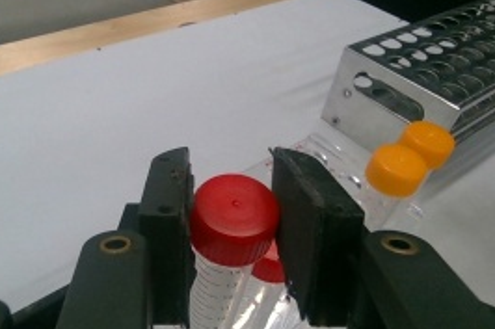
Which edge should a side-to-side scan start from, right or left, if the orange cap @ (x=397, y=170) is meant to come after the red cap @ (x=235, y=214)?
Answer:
Left
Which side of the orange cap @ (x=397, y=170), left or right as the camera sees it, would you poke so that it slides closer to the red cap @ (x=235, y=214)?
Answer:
Right
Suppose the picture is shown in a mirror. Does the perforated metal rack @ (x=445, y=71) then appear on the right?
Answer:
No
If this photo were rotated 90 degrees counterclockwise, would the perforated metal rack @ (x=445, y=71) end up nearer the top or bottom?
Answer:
Top
